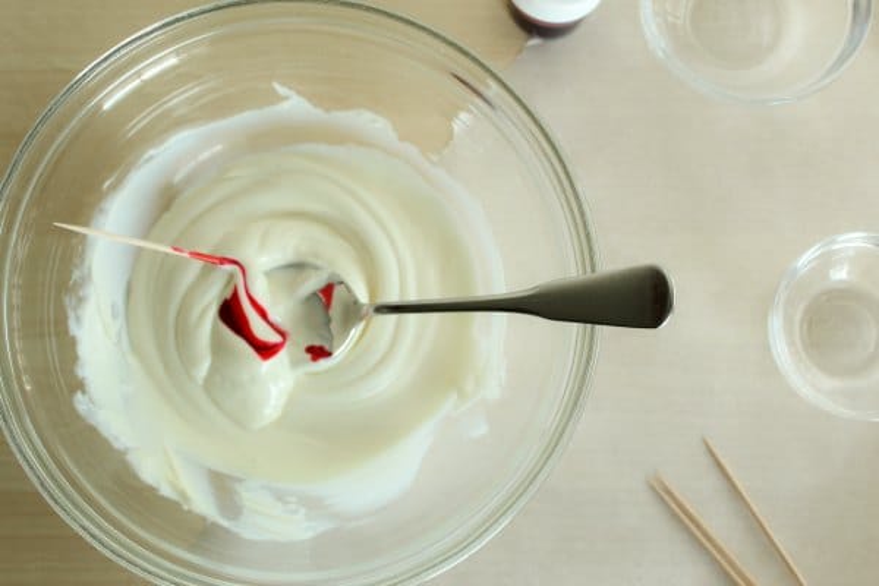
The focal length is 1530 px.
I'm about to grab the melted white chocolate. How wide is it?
15.9 cm
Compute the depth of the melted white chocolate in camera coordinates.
58.2 cm
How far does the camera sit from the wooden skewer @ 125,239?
54.0 cm
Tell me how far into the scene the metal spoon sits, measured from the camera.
51.5 cm
